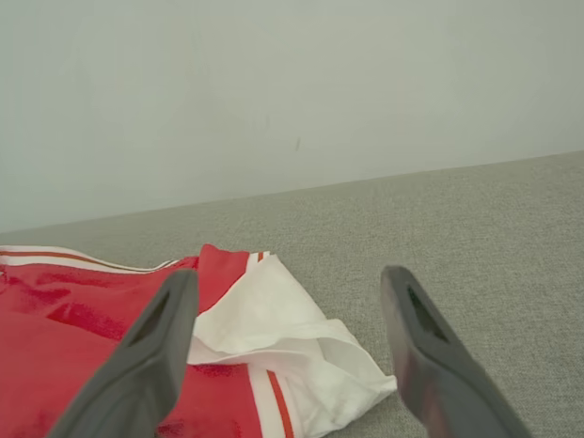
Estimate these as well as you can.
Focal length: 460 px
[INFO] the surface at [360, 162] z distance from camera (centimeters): 62
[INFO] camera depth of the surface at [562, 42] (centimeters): 52
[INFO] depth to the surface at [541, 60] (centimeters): 53
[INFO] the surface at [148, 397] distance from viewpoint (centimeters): 8
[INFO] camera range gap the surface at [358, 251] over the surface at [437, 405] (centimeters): 25
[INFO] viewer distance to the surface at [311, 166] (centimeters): 63
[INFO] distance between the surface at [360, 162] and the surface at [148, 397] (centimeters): 56
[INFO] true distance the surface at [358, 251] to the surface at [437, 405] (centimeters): 25
